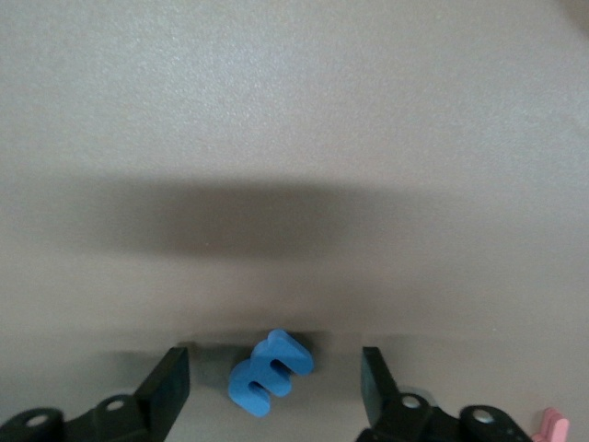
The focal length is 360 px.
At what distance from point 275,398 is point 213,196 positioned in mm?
98

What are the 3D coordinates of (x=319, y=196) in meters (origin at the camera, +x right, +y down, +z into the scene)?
(0.009, -0.012, 0.147)

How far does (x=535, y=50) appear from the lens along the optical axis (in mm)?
146

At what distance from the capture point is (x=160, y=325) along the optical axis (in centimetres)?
14.9

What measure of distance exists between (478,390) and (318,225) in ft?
0.409

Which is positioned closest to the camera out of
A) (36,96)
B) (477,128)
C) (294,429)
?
(36,96)

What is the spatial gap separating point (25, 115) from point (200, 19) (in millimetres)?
70

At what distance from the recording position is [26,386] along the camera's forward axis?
0.479 feet

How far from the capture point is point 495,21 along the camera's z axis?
0.141m

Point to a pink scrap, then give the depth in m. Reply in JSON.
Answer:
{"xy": [552, 425], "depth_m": 0.188}

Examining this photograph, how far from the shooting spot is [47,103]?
4.91 inches

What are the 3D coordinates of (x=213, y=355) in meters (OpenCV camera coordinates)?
(-0.037, 0.058, 0.156)

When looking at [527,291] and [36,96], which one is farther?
[527,291]

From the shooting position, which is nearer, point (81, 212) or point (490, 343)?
point (81, 212)

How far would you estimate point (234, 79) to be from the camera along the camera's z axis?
0.132m

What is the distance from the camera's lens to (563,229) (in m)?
0.168

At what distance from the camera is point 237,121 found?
136 mm

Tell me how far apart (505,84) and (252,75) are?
0.345 feet
